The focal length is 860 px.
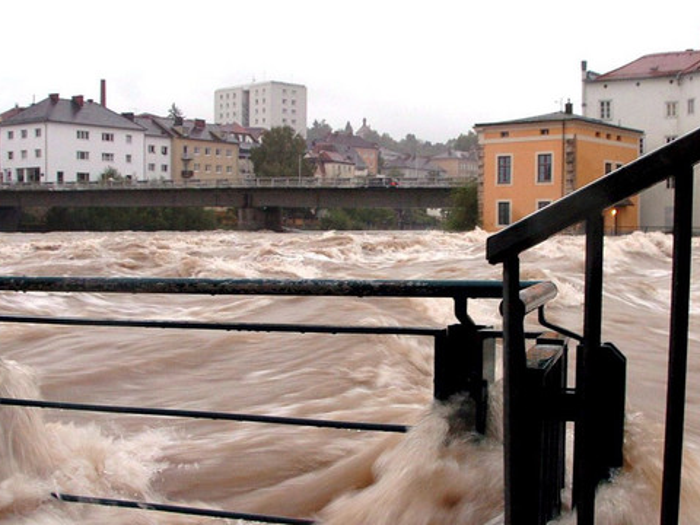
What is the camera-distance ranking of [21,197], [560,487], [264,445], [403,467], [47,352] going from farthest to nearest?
1. [21,197]
2. [47,352]
3. [264,445]
4. [403,467]
5. [560,487]

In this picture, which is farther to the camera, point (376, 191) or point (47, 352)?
point (376, 191)

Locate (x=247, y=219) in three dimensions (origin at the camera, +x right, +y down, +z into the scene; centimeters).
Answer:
(-743, -313, 6327)

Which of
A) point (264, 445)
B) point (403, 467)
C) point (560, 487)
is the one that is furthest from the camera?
point (264, 445)

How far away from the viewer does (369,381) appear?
7.62m

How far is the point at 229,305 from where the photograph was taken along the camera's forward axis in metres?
14.7

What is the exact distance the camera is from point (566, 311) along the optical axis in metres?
14.3

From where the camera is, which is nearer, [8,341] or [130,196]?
[8,341]

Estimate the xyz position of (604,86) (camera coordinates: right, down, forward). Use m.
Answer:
(17.55, -12.14, 58.09)

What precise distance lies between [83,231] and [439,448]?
68803 mm

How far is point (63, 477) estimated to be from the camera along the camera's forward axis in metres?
3.84

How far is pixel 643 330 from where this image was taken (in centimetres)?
1256

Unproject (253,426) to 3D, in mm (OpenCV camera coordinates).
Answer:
(-625, 1065, 5642)

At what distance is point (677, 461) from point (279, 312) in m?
12.6

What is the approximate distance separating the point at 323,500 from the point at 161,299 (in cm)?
1258

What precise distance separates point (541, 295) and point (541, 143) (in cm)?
5017

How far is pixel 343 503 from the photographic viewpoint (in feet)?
11.7

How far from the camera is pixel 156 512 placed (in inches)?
147

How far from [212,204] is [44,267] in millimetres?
36942

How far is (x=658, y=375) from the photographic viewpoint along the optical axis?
888 centimetres

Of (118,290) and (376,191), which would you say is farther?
(376,191)

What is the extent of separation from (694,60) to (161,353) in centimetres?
5356

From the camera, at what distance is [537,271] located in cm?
1873
